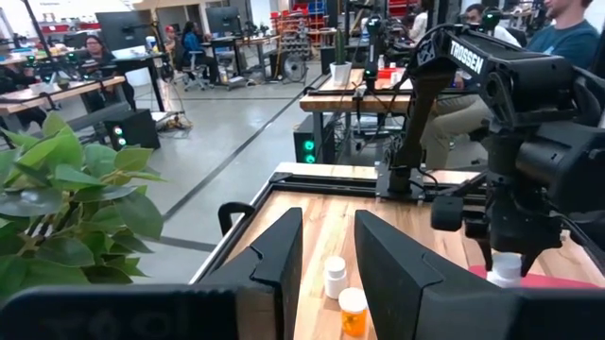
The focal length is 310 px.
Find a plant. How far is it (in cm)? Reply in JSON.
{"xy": [77, 216], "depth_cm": 20.1}
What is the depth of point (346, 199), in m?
0.85
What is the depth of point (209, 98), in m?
5.79
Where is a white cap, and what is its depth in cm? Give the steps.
Pixel: (352, 297)
Opposite edges: (353, 288), (353, 313)
Span in the image = 313 - 288 = 25 px
Physical span ≈ 3.8 cm
Depth = focal length × physical span / span in the image = 310 × 3.8 / 25 = 47.1 cm
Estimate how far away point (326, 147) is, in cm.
224.6
